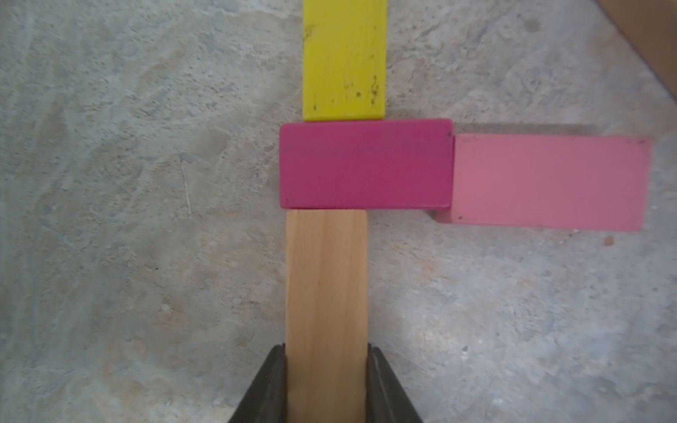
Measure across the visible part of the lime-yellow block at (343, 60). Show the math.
Real size ≈ 2.8 cm
Edge pixels: (303, 60), (385, 60)
Size in the image = 385 - 303 = 82 px
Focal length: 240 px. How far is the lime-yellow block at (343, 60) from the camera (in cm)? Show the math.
Distance = focal length × real size / size in the image = 240 × 2.8 / 82 = 8.2 cm
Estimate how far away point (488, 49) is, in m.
0.084
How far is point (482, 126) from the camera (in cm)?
8.6
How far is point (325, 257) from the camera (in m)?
0.081
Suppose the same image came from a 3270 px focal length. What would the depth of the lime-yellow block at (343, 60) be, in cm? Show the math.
Distance = focal length × real size / size in the image = 3270 × 2.8 / 82 = 111.7 cm
